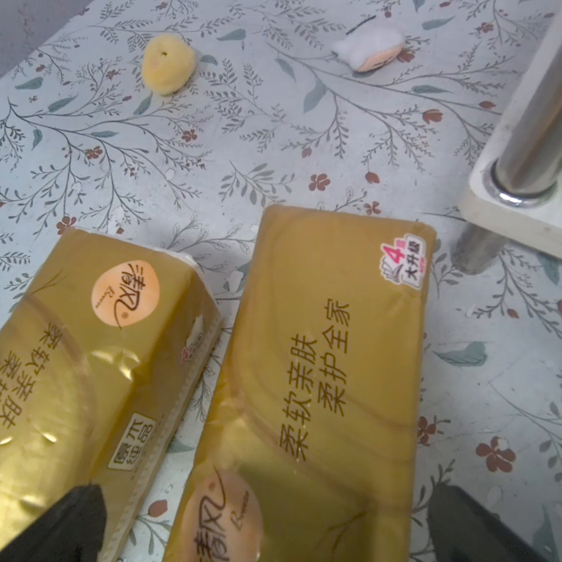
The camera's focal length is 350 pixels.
How far should the hand move laterally to line up with the yellow toy at <170, 56>?
=> Left by 9 cm.
How much more must the gripper move forward for its fingers to be level with the yellow toy at <170, 56>?
=> 32 cm.
How distant is the gold tissue box at <68, 407> from the gripper fingertips?
=> 10 cm.
In the wrist image, what vertical offset does the yellow toy at <170, 56> have from the end effector's pointing axis?
=> Up by 14 cm.
